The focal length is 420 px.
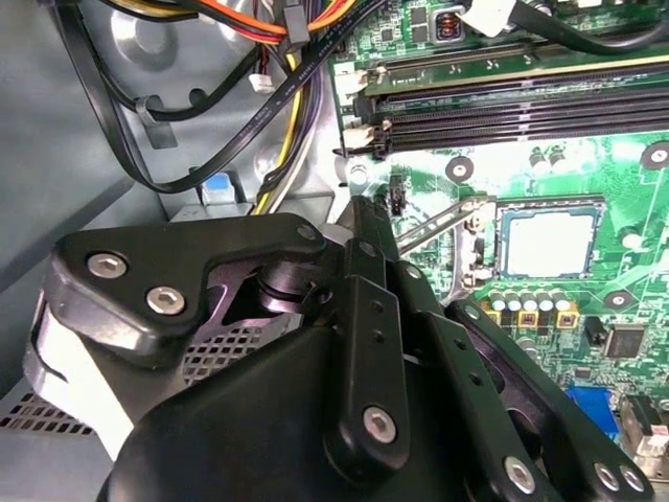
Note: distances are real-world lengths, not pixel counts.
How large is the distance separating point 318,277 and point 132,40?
0.148m

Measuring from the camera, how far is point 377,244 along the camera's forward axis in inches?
5.30

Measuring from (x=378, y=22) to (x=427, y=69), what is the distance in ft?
0.101

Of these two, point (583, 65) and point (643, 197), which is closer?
point (583, 65)

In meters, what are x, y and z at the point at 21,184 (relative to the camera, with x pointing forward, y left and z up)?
(0.150, 0.114, 0.024)

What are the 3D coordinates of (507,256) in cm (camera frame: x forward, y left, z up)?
(19.2, -8.1, -0.3)

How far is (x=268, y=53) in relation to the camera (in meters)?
0.170

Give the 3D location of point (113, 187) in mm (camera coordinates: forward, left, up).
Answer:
(196, 104, 29)

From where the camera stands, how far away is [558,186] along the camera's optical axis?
0.574ft

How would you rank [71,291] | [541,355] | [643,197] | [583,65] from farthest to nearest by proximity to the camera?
[541,355], [643,197], [583,65], [71,291]

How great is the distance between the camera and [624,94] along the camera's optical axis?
0.147 metres

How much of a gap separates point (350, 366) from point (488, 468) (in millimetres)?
27

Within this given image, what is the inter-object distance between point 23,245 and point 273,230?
0.108m

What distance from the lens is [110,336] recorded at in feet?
0.218

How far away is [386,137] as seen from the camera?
0.553ft

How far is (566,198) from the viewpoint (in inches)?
6.93

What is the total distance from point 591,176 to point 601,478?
0.131 m

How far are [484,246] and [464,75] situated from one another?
92 mm

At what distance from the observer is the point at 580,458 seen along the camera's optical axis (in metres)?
0.080

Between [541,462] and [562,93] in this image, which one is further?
[562,93]

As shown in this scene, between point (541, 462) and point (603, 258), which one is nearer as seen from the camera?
point (541, 462)

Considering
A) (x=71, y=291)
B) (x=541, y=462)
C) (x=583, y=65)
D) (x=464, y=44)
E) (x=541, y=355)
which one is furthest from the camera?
(x=541, y=355)

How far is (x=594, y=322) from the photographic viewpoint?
8.15 inches
